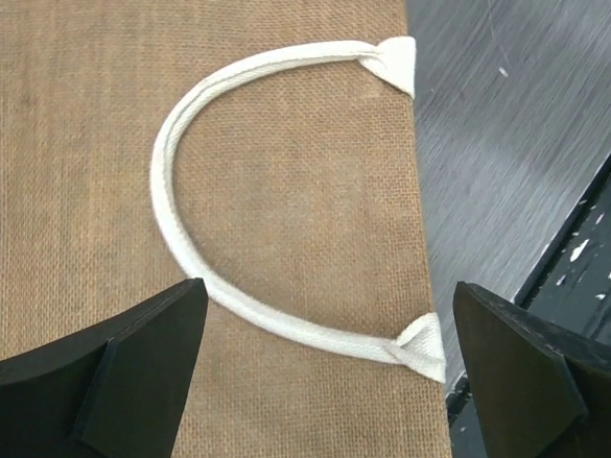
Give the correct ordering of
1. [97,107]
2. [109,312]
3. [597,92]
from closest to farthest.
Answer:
[109,312], [97,107], [597,92]

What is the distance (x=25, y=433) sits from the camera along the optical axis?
6.6cm

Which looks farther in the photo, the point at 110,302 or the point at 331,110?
the point at 331,110

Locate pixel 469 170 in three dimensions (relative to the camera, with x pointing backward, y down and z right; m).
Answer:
(-0.329, -0.044, 0.123)

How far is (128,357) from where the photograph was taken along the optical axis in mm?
97

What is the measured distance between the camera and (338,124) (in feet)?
0.877

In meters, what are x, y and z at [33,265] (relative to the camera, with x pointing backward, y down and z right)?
(-0.256, 0.020, -0.148)

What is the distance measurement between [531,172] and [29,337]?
1.103ft

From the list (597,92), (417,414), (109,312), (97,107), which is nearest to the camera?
(417,414)

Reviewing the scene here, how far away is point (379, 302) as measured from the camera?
24.5cm

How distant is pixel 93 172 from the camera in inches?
10.21

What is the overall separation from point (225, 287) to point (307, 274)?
45 millimetres

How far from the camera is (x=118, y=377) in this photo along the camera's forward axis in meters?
0.093

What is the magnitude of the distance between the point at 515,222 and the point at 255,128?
7.74 inches

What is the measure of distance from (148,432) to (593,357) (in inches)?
3.83

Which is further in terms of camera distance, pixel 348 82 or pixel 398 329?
pixel 348 82

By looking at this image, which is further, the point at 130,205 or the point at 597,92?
the point at 597,92

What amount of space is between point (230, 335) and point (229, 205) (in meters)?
0.072

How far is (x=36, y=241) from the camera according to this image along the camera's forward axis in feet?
0.846

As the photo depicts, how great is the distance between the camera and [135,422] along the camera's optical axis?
10.0cm

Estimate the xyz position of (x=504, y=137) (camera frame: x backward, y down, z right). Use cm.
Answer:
(-32.6, -6.9, 14.9)

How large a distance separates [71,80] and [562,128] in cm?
32.7

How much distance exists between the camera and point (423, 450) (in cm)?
22.0
